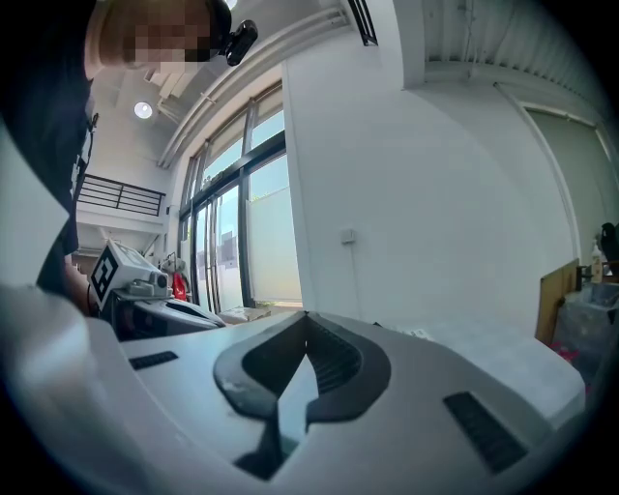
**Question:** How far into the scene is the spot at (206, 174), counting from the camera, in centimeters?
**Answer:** 267

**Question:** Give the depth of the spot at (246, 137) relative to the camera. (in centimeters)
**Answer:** 197

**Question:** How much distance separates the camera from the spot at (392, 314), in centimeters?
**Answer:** 74

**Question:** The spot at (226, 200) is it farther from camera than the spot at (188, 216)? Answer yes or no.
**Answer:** no

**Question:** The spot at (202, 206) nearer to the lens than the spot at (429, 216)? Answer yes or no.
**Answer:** no

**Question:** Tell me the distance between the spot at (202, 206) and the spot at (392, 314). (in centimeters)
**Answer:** 332

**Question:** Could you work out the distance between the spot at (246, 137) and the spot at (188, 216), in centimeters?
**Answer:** 228

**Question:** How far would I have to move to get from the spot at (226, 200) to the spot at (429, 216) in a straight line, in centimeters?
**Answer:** 249

